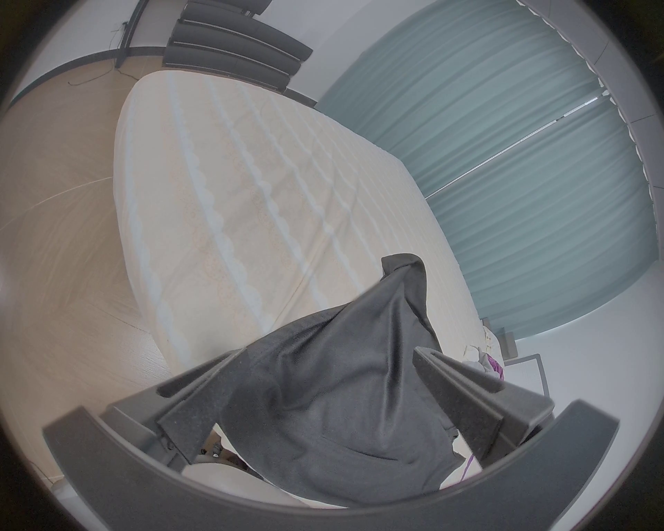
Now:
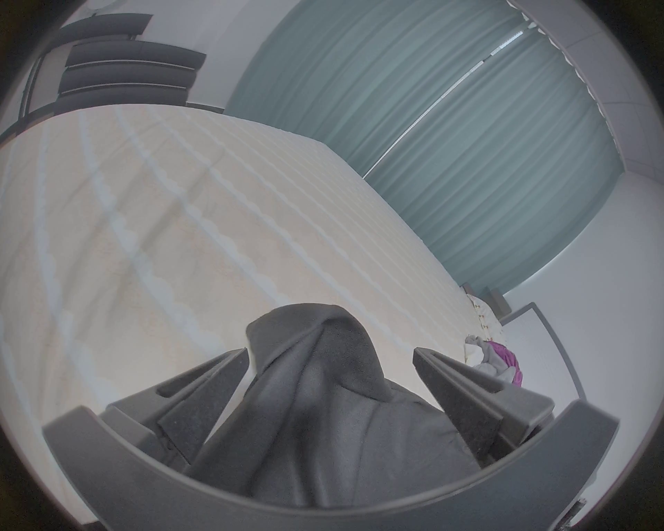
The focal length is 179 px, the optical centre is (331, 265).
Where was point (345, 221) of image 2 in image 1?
[412, 231]
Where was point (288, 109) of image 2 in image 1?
[374, 120]
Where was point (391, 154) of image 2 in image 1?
[453, 185]
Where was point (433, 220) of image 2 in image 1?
[473, 252]
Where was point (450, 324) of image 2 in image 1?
[460, 327]
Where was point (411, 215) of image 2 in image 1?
[455, 243]
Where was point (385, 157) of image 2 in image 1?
[447, 186]
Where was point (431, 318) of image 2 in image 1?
[449, 312]
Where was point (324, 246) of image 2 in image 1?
[403, 241]
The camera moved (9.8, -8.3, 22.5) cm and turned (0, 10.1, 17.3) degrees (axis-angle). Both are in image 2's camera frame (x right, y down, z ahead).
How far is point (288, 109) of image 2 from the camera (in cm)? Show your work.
Same point in image 1: (374, 120)
Lens distortion: too large to triangulate
Estimated depth ≈ 123.9 cm
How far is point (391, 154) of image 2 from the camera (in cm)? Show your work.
Same point in image 1: (453, 185)
Lens distortion: too large to triangulate
Estimated depth ≈ 117.3 cm
